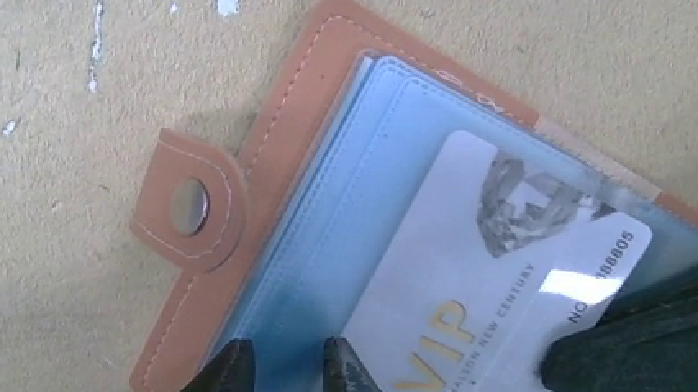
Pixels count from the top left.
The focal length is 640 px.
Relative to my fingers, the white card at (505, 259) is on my right.
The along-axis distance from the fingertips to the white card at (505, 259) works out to 1.8 cm.
